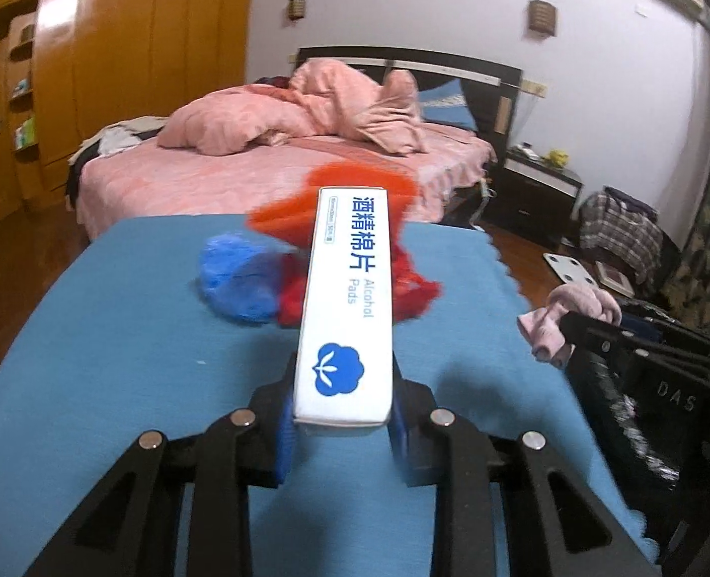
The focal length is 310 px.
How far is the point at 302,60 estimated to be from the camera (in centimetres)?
226.4

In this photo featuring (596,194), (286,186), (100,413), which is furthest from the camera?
(596,194)

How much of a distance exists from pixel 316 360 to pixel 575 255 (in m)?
2.086

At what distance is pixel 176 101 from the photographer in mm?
2275

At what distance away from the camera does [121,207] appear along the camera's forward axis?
0.594 meters

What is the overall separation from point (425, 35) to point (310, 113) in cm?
147.2

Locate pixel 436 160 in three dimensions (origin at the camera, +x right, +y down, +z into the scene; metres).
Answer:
(0.316, -0.491, 1.095)

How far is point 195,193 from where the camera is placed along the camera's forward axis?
1.906 feet

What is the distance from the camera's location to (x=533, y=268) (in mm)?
1413

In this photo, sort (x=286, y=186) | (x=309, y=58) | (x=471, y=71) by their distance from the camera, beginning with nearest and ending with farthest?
1. (x=286, y=186)
2. (x=471, y=71)
3. (x=309, y=58)

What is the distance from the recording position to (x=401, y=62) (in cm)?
184.6

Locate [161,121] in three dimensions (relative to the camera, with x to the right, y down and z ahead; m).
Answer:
(-1.067, -0.933, 1.291)

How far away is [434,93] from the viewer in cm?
170.5

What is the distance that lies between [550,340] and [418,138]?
1.080 meters

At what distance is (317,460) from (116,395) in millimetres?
161

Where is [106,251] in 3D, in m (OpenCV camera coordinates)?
(-0.339, -0.050, 0.321)

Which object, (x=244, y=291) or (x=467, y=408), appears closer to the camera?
(x=467, y=408)

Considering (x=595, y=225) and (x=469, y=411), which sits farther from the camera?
(x=595, y=225)

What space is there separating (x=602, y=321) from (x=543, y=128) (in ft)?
6.954

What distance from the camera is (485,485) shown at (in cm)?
5.2

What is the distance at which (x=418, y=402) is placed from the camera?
8.4cm

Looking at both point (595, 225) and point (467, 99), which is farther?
point (467, 99)

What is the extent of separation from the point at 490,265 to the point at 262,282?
294 millimetres
